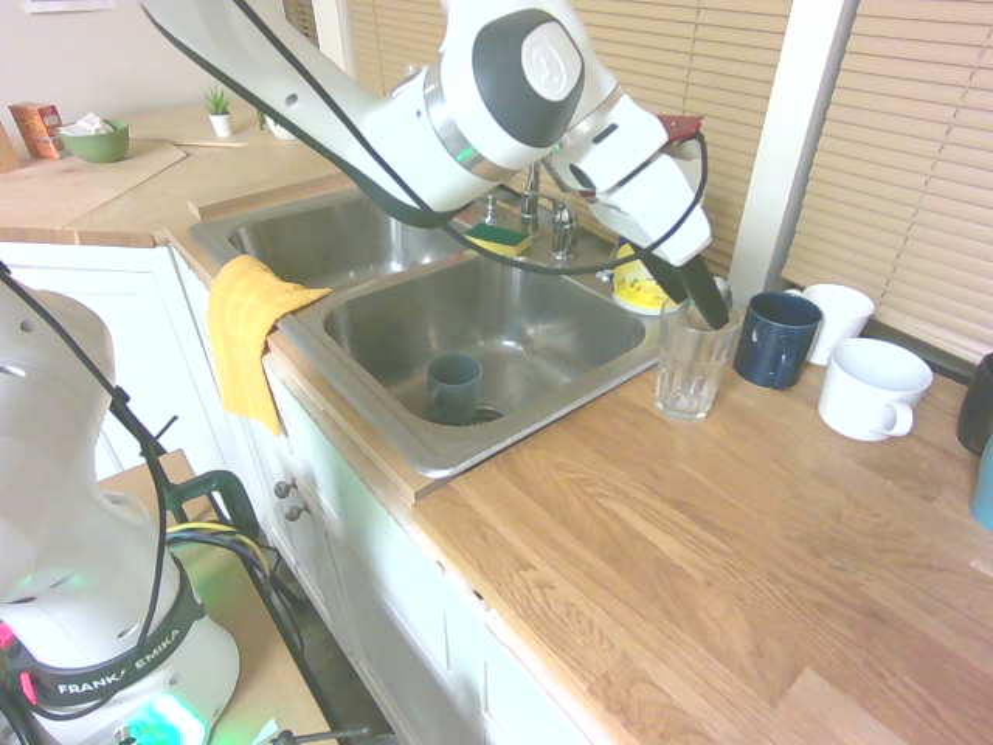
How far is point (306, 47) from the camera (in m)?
0.402
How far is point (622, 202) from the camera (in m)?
0.445
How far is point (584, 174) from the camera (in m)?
0.453
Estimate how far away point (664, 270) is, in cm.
60.7
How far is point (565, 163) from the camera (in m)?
0.473
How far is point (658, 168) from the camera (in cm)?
43.8
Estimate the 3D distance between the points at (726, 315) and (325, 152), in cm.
35.8
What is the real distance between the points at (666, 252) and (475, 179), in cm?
15.2
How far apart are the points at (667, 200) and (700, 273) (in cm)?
9.3
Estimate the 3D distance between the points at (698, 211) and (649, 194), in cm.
4.0
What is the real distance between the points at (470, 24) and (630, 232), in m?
0.217
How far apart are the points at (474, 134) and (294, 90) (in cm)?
11.8
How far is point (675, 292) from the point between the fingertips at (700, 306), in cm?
4.1
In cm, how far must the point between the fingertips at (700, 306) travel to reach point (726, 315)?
4.8
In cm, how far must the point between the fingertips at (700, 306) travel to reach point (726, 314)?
4.8
